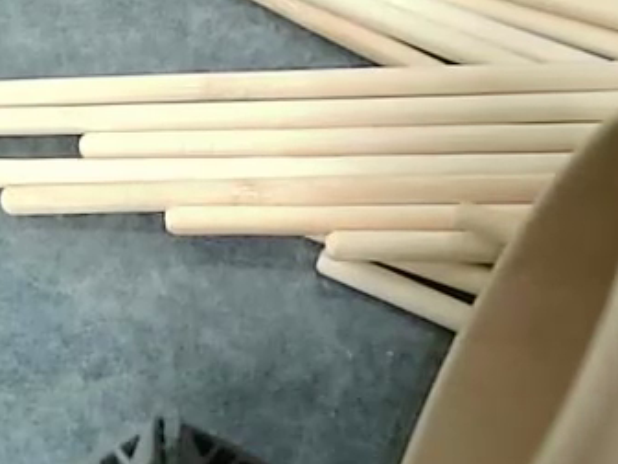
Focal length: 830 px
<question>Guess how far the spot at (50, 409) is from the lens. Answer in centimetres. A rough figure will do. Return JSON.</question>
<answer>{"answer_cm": 15}</answer>
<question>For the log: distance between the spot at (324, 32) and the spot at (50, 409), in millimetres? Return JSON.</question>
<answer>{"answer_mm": 94}</answer>
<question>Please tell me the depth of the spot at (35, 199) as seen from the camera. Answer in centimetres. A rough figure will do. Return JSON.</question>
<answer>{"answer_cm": 16}</answer>
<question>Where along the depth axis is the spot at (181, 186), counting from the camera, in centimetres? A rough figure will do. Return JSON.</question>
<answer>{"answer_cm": 16}</answer>
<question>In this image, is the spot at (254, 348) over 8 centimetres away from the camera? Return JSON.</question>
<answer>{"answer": true}</answer>
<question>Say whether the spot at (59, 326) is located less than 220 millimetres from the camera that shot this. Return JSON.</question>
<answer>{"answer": true}</answer>
